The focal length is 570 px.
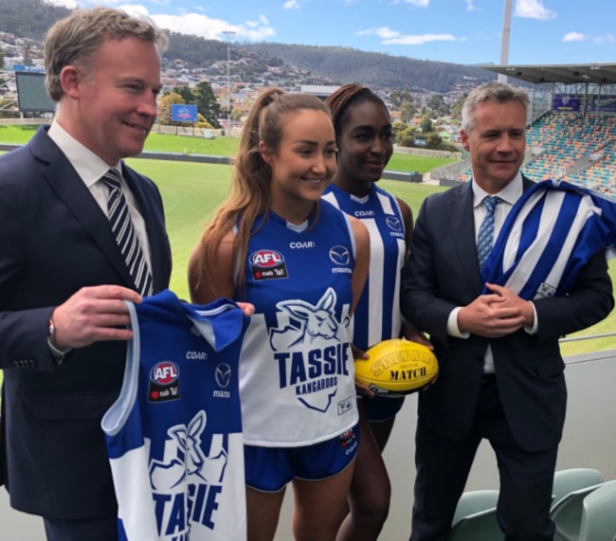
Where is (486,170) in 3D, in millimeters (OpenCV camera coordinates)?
(518, -291, 1657)

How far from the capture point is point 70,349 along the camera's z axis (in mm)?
1043

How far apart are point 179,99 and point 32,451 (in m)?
3.46

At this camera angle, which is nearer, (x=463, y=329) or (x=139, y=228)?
(x=139, y=228)

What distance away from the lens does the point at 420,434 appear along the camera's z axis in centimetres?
189

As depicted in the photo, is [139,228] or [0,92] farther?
[0,92]

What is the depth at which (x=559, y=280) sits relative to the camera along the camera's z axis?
1.63 meters

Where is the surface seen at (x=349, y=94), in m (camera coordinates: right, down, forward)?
(0.13, -0.57, 1.85)

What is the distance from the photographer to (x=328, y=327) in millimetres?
1462

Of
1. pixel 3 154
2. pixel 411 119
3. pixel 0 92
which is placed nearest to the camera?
pixel 3 154

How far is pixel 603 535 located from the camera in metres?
1.78

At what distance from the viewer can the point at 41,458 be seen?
45.6 inches

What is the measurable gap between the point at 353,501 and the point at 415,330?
1.91ft

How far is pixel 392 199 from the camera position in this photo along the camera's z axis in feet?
6.37

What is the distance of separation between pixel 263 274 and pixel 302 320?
15 cm

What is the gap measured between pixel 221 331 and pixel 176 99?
3.49m

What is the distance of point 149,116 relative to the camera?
47.4 inches

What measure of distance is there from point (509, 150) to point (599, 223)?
0.32 m

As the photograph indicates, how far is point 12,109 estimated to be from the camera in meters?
3.04

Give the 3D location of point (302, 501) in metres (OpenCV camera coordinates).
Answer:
(-0.01, 0.64, 1.58)

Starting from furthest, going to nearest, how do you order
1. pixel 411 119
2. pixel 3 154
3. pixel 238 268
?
pixel 411 119 > pixel 238 268 > pixel 3 154

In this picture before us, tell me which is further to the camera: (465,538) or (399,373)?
(465,538)

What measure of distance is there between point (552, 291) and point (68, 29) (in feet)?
4.53
